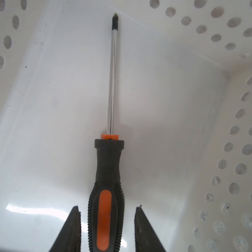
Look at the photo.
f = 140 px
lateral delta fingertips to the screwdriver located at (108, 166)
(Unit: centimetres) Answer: Left by 1.2 centimetres
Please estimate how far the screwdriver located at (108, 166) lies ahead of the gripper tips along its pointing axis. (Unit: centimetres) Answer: Approx. 2.5 centimetres
